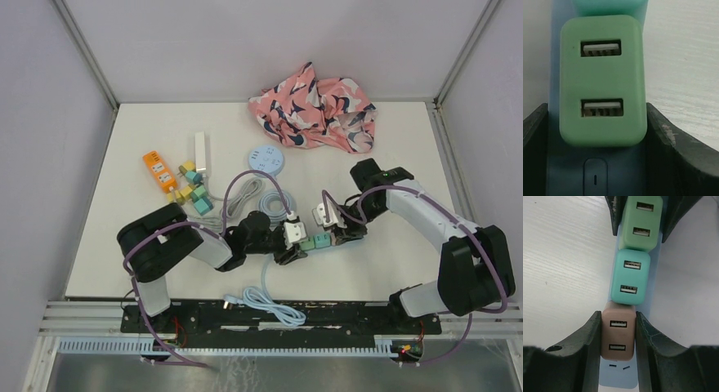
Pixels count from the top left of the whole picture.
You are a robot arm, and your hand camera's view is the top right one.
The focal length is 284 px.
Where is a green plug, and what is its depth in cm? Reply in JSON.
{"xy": [603, 80], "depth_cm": 8.5}
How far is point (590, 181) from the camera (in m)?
0.111
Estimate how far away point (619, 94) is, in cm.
8.4
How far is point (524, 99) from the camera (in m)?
0.169
